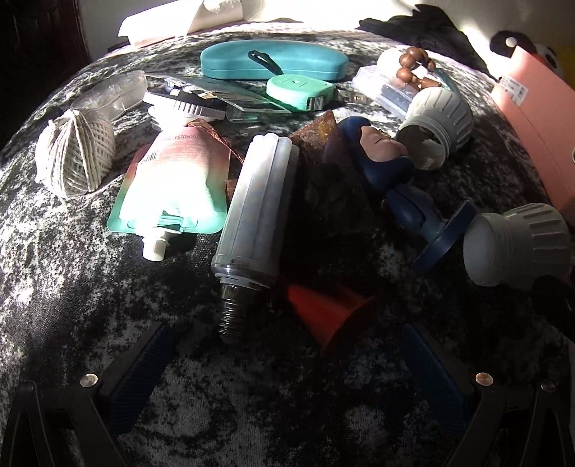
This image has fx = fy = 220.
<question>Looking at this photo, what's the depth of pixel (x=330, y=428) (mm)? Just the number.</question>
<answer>84</answer>
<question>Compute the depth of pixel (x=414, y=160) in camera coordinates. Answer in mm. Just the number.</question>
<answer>166</answer>
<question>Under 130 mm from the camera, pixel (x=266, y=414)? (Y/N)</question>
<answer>Y</answer>
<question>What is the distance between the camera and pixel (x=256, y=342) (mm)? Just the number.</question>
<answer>103</answer>
